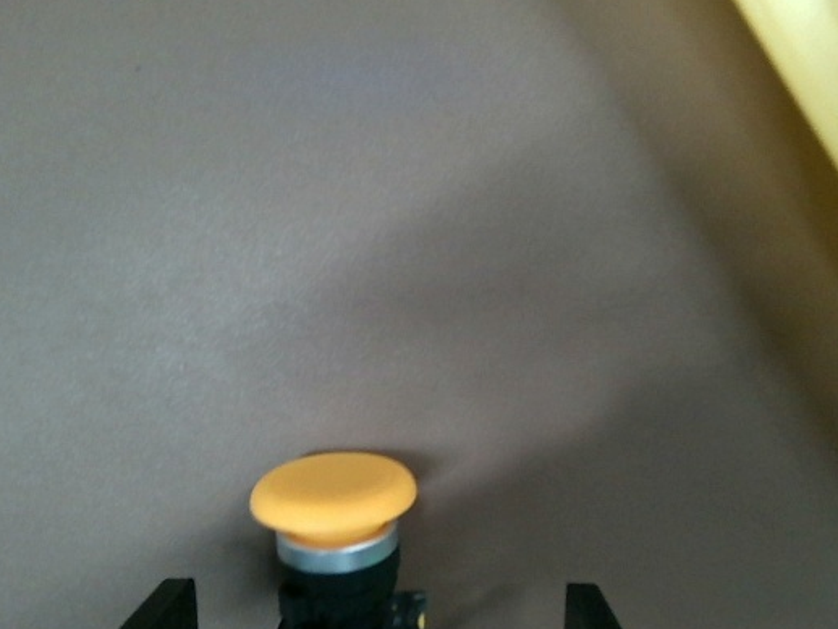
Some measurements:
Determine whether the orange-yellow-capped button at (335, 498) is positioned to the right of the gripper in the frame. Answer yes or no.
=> No.
